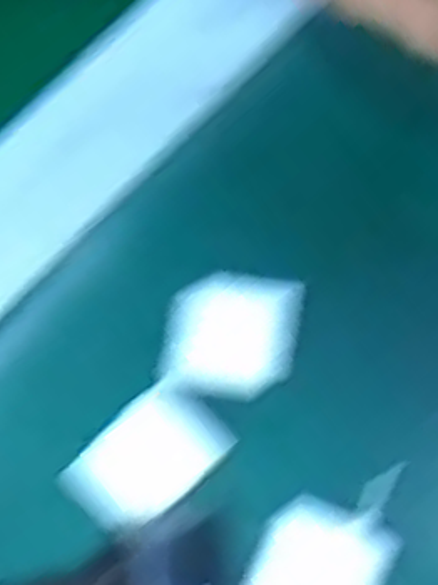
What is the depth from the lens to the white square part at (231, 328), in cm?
36.5
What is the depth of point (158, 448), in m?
0.345
